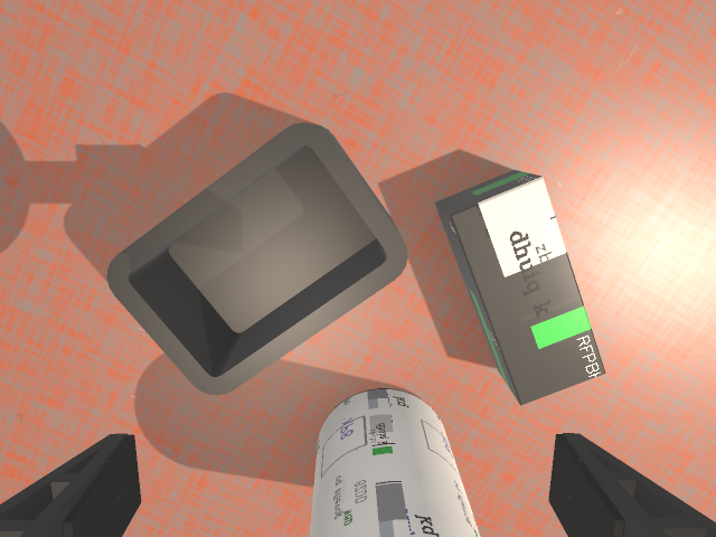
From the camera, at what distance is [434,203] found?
24.2cm

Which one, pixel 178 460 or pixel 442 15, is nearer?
pixel 442 15

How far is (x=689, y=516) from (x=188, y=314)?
187 millimetres

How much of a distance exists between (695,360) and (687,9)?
0.542 feet

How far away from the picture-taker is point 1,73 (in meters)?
0.226

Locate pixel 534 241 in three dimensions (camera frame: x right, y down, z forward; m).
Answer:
(0.070, -0.011, 0.211)

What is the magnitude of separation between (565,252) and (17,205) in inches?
9.45

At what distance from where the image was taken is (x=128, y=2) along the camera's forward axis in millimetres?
220

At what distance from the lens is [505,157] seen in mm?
240

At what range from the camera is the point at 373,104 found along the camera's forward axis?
0.764 ft

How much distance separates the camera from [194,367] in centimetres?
20.8

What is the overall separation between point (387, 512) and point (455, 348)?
0.337 ft

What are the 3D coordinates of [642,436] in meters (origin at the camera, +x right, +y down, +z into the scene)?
(0.149, 0.088, 0.278)

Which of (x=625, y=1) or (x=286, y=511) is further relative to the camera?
(x=286, y=511)

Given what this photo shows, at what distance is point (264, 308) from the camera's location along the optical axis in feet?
0.827

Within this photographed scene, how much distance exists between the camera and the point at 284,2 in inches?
8.73
